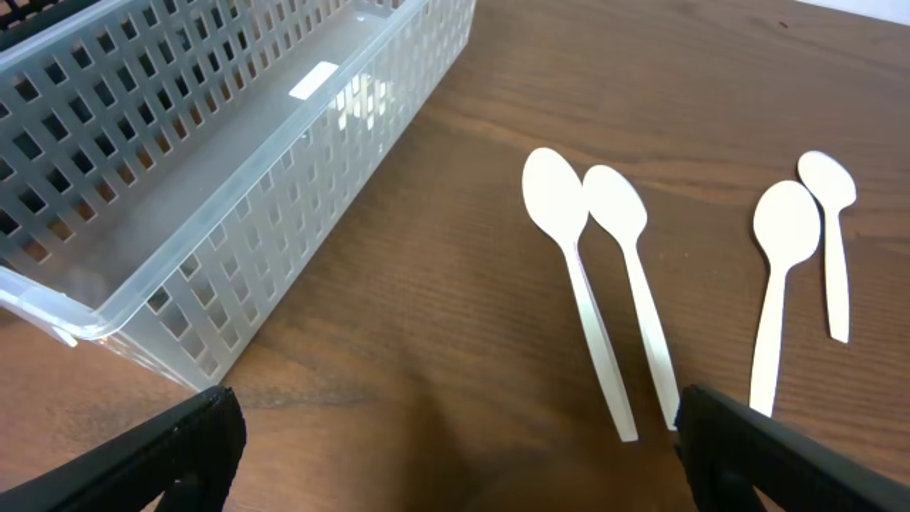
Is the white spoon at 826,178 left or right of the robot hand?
right
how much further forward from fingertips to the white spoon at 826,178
24 cm
